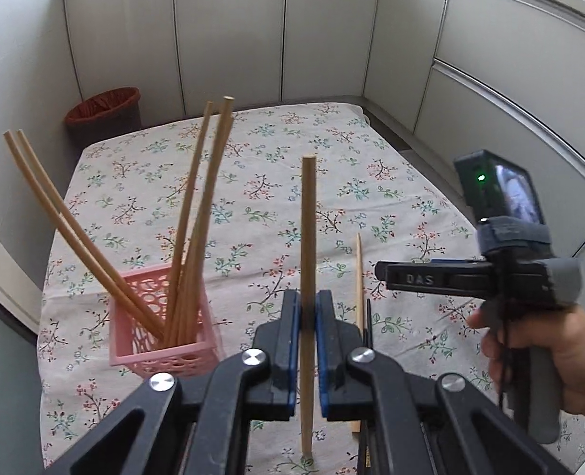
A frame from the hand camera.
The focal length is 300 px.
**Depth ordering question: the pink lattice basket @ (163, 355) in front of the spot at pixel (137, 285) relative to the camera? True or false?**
True

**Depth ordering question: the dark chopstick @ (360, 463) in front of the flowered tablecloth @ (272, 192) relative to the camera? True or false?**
True

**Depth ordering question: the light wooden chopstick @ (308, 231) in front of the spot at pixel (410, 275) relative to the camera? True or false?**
True

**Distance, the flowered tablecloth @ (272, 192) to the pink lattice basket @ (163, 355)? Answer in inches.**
11.4 in

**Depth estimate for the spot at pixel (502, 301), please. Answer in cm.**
13.8 cm

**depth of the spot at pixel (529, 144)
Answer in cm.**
55.8 cm

